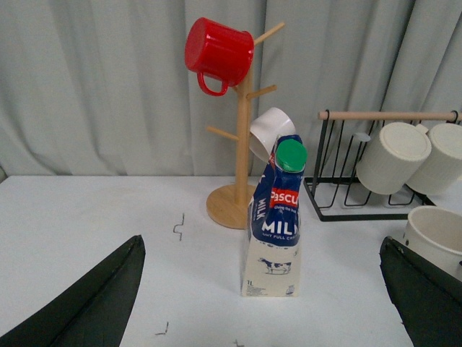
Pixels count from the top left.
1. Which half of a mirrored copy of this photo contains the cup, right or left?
left
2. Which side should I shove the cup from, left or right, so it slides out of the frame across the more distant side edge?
right
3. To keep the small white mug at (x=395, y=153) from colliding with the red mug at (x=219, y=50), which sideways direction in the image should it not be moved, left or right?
left
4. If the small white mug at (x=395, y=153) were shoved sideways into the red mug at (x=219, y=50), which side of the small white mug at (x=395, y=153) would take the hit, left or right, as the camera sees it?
left
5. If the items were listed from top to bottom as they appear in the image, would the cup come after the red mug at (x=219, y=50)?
yes
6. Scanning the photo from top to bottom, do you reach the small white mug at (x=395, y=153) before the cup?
yes
